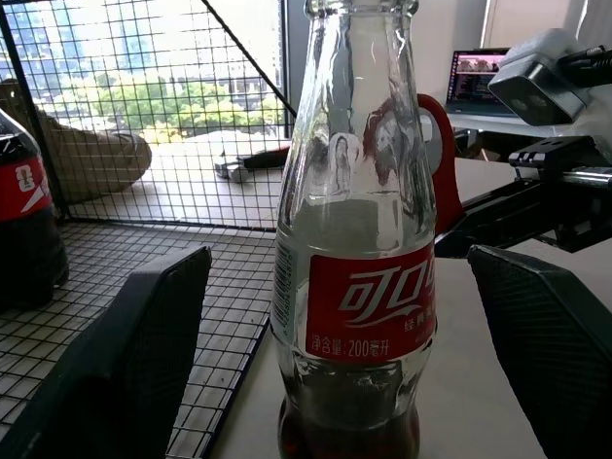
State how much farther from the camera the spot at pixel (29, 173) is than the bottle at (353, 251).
Approximately 5.2 inches.
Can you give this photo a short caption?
Glass cola bottle between gripper fingers
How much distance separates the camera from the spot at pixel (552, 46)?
7.0 inches or so.
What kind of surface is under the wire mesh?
A plain, pale surface
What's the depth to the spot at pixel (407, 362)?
The depth is 4.7 inches.
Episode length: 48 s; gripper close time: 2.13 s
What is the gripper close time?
2.13 s
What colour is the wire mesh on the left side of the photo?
The wire mesh is black.
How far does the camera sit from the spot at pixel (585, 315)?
Approximately 2.5 inches.
